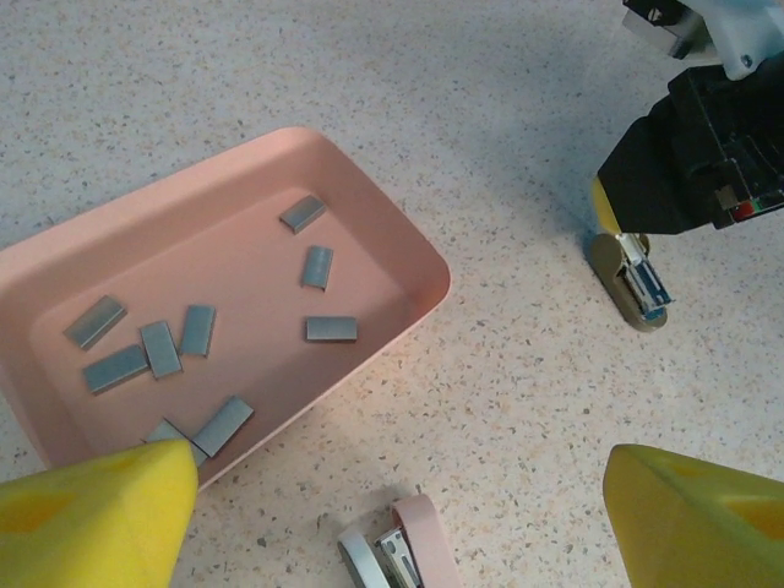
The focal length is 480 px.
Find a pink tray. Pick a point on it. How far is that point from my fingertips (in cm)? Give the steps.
Where the fingertips would meet: at (398, 468), depth ≈ 9.3 cm
Pink tray: at (246, 184), depth ≈ 26.2 cm
Ahead = object depth − fingertip depth = 26.2 − 9.3 = 16.9 cm
Right of the fingertips ≈ -8.1 cm
Down from the fingertips ≈ -9.4 cm
Straight-line distance = √(ahead² + right² + down²) = √(16.9² + (-8.1)² + (-9.4)²) = 21.0 cm
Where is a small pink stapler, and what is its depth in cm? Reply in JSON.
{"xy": [404, 557], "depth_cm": 19.0}
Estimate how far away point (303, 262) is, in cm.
26.6
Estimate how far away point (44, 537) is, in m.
0.058
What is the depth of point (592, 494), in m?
0.239
